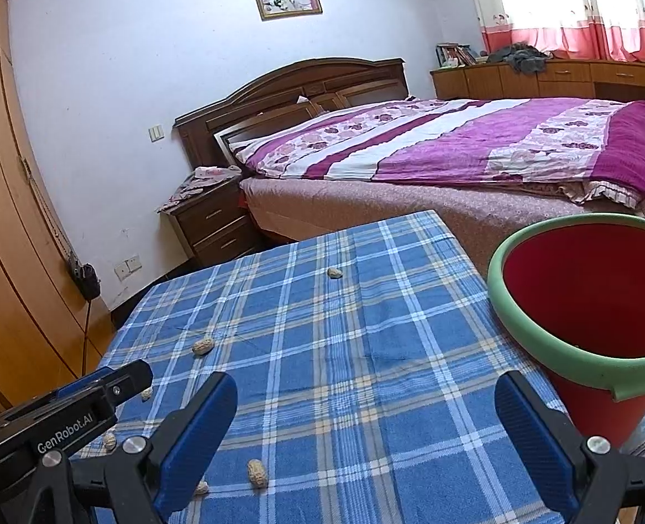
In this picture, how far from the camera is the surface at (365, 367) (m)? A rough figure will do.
About 0.29 metres from the camera.
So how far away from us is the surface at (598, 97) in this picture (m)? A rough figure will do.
Roughly 1.83 metres from the viewpoint.
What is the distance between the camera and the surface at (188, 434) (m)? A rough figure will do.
I'd say 0.08 metres.
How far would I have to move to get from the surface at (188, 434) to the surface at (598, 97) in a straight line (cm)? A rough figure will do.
Roughly 318 centimetres.
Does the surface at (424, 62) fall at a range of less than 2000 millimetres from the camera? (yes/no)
no
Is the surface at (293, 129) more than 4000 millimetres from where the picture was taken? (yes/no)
no
